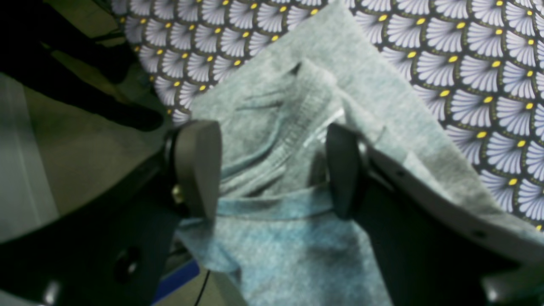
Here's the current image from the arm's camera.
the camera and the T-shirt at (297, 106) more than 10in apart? No.
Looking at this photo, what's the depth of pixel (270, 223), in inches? 5.3in.
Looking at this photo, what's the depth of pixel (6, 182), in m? 1.018m.
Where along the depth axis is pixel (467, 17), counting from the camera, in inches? 6.9in.
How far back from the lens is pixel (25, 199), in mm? 1046mm.
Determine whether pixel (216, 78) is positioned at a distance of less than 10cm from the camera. No.
